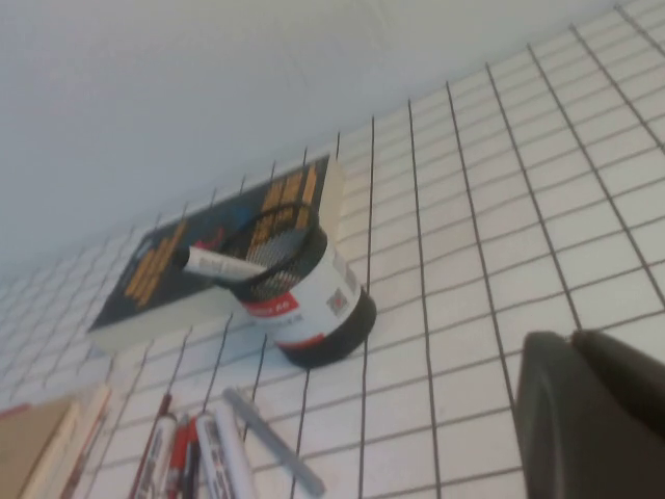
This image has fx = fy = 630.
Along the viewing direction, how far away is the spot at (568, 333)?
Its depth is about 37.6 cm.
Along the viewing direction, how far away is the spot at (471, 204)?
Its depth is about 53.1 cm.
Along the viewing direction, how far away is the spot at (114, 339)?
Its depth is about 63.5 cm.
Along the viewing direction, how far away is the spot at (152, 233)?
Its depth is about 75.6 cm.
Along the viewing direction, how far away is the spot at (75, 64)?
Its depth is about 78.1 cm.
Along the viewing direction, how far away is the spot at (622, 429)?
Its depth is about 8.2 cm.
